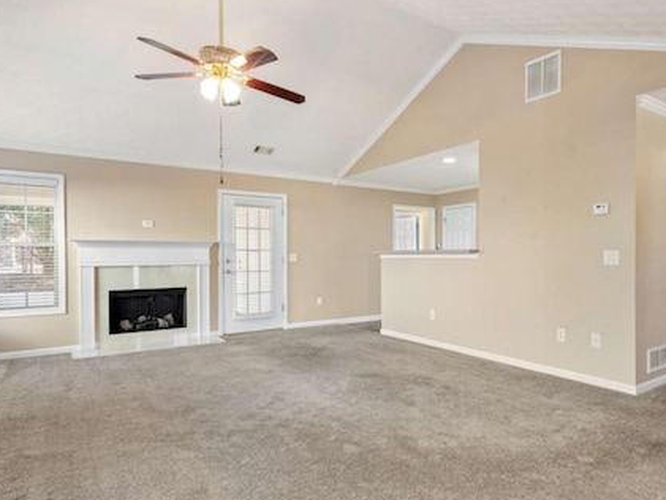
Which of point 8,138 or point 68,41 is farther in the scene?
point 8,138

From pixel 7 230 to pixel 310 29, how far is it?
4.25 m

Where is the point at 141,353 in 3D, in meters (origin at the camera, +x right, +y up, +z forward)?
(-2.23, -1.24, 5.55)

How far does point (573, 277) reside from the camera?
3.86 meters

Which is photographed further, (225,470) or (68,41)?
(68,41)

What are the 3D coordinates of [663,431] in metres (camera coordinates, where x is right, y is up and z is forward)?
(2.18, -1.19, 2.66)

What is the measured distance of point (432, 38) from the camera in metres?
4.86

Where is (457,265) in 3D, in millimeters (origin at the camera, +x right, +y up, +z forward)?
(1511, -182, 5172)

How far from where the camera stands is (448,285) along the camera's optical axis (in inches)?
209

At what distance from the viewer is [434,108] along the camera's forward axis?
5533 millimetres

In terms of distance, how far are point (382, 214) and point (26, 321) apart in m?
5.34

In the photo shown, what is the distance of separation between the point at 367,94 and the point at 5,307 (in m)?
4.99

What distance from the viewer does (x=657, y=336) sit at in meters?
3.61

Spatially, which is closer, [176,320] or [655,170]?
[655,170]

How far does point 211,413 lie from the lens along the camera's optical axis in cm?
338

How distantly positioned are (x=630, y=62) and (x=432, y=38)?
6.88 ft

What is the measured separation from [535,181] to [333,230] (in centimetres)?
399

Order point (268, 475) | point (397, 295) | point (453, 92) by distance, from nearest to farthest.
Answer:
1. point (268, 475)
2. point (453, 92)
3. point (397, 295)

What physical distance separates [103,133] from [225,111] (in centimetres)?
146

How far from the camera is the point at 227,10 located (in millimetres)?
4171

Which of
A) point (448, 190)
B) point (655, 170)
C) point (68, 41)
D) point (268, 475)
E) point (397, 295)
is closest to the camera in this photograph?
point (268, 475)

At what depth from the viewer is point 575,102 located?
12.7 feet

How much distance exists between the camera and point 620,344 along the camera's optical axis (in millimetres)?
3494
